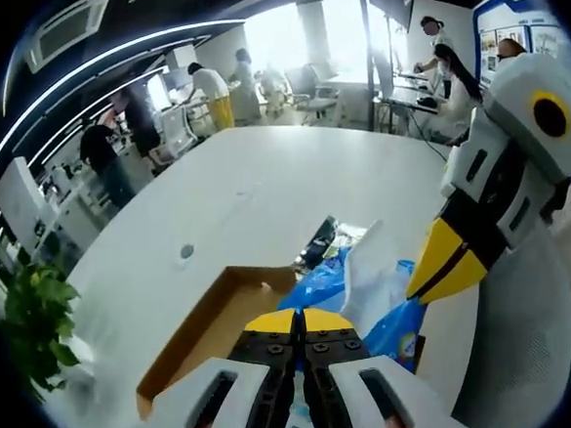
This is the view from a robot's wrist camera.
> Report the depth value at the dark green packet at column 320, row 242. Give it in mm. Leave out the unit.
383
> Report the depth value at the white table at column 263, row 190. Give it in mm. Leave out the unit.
554
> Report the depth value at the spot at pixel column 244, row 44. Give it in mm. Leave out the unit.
3787
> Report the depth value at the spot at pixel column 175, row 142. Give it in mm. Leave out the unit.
2141
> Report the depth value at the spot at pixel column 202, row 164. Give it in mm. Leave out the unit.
791
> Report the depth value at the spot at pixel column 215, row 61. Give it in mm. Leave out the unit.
4249
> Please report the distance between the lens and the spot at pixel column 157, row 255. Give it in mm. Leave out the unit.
457
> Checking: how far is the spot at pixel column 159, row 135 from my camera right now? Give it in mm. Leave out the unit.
2212
